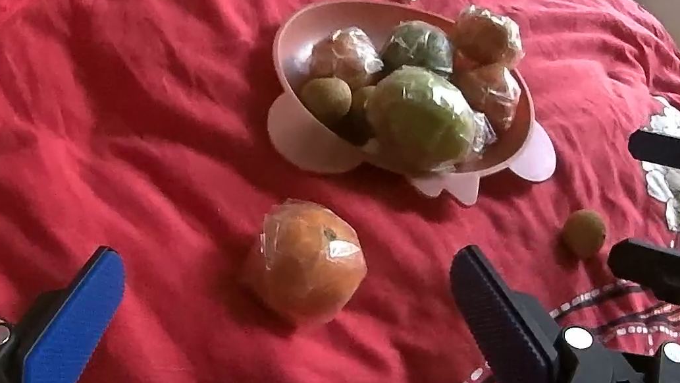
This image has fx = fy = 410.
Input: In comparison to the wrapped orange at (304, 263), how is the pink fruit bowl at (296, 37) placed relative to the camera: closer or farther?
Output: Farther
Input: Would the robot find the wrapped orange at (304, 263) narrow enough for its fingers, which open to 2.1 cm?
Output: Nope
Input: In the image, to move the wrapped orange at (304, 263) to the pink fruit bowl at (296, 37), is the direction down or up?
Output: Up
